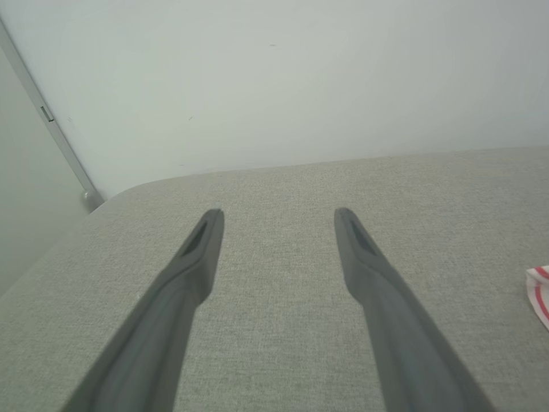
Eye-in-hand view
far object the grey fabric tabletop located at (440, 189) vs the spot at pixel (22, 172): The spot at pixel (22, 172)
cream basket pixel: Cream basket not visible
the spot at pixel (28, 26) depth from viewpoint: 55.7 centimetres
